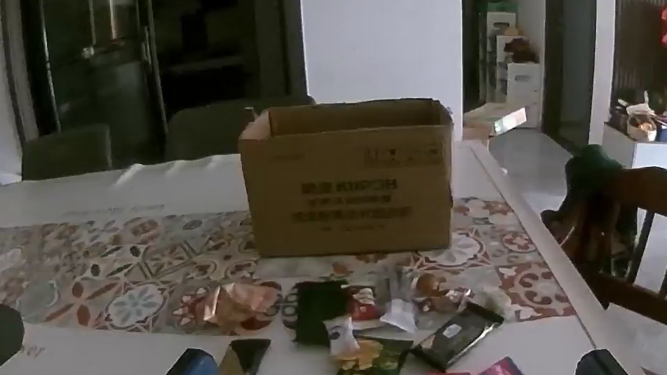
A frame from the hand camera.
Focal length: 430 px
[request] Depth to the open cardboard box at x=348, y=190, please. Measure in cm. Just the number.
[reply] 46.5
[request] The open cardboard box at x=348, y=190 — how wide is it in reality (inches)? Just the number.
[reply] 9.0
